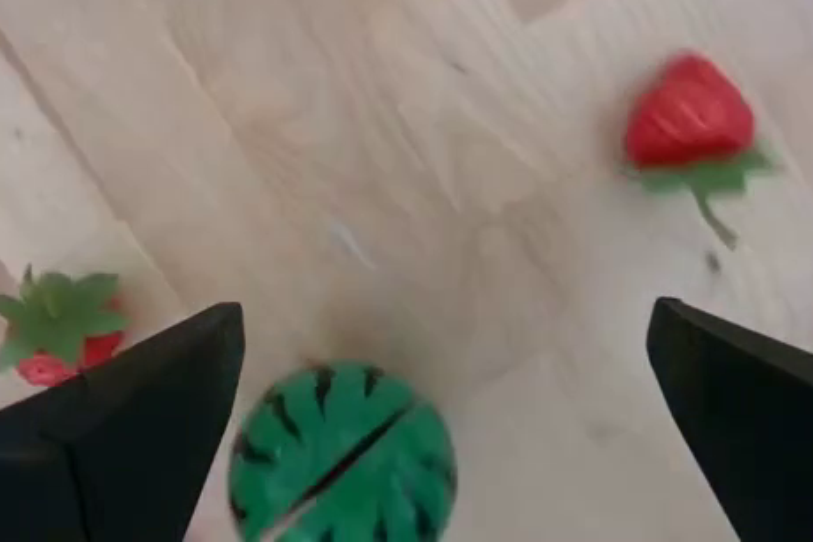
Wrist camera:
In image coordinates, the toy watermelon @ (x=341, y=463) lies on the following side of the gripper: left.
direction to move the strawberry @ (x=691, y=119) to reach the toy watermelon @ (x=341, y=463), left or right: left
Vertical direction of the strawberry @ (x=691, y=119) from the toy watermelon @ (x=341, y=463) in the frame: up
